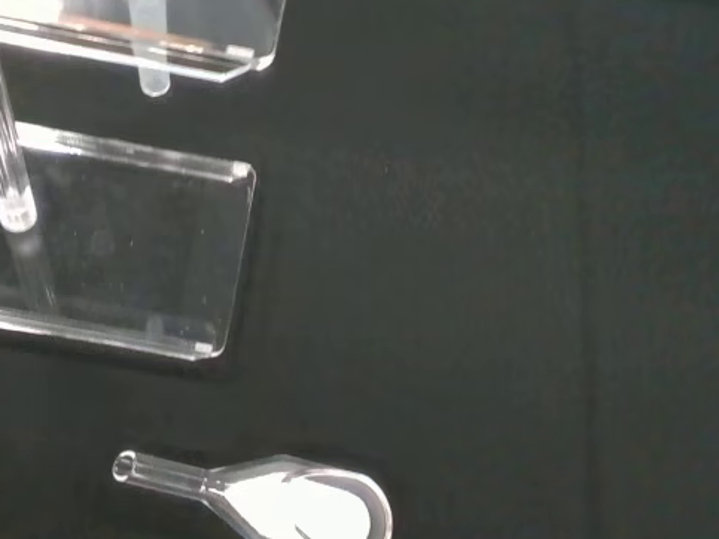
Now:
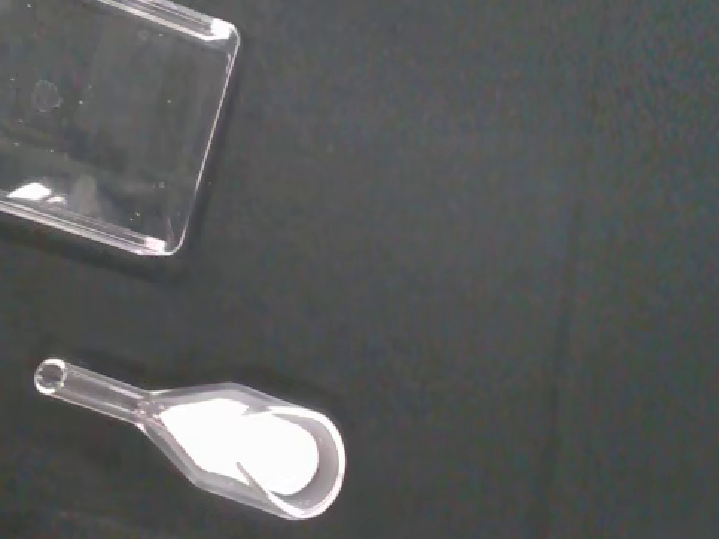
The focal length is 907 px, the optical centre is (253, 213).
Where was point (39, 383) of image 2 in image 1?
[115, 473]
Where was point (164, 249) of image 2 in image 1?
[211, 351]
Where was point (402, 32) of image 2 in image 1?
[395, 149]
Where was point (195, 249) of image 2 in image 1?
[238, 350]
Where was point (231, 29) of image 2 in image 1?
[248, 167]
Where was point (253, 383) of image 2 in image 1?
[300, 453]
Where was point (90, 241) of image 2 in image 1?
[148, 354]
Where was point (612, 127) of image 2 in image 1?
[600, 201]
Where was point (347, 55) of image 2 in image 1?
[350, 175]
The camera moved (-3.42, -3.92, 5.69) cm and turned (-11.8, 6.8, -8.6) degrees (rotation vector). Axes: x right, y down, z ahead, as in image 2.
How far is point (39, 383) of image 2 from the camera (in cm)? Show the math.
Same point in image 1: (115, 473)
Lens distortion: small
With the camera's turn undone = (115, 473) rotated by (11.8, -6.8, 8.6) degrees = (-14, 253)
Shift in y = 253 - 383 = -130 px
Pixels from centre = 253 - 213 = 40 px
Depth = (focal length * move down - pixels from centre * move ahead) / shift = (907 * (-3.92) - 40 * 5.69) / (-130) = (-3555.44 - 227.6) / (-130) = -3783.04 / (-130) = 29.1 cm
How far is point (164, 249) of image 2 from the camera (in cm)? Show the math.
Same point in image 1: (211, 351)
Lens distortion: small
With the camera's turn undone = (211, 351) rotated by (11.8, -6.8, 8.6) degrees = (97, 148)
Shift in y = 148 - 249 = -101 px
Pixels from centre = 148 - 213 = -65 px
Depth = (focal length * move down - pixels from centre * move ahead) / shift = (907 * (-3.92) - (-65) * 5.69) / (-101) = (-3555.44 - (-369.85)) / (-101) = -3185.59 / (-101) = 31.5 cm
